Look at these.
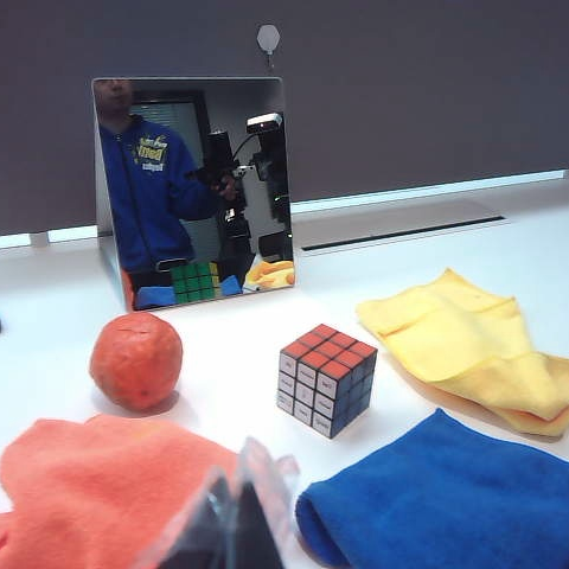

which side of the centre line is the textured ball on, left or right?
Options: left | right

left

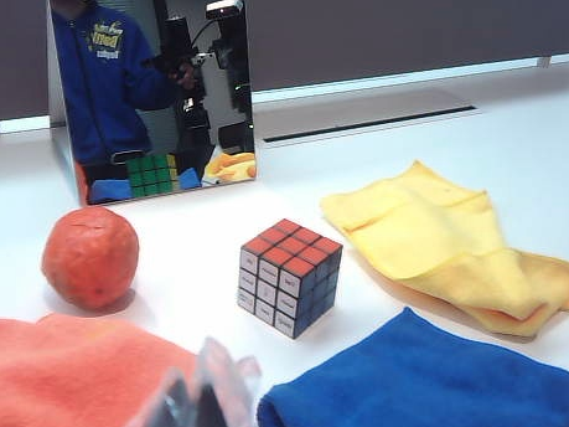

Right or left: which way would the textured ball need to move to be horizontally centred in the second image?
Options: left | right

right

